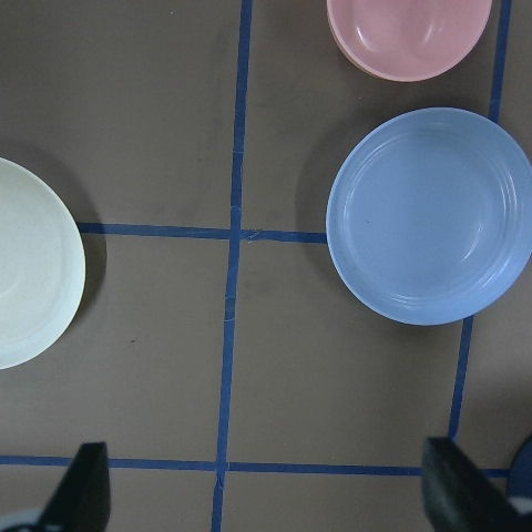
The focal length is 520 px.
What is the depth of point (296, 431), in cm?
52.7
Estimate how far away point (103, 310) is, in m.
0.50
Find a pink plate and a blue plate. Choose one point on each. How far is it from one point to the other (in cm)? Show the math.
Pink plate: pixel (397, 39), depth ~ 46.2 cm
Blue plate: pixel (432, 221), depth ~ 49.4 cm
Gap in the image plane ~ 16.7 cm
Depth gap = 49.4 - 46.2 = 3.2 cm
Total distance = sqrt(gap in the image plane**2 + depth gap**2) = sqrt(16.7**2 + 3.2**2) = 17.0 cm
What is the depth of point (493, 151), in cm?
47.3
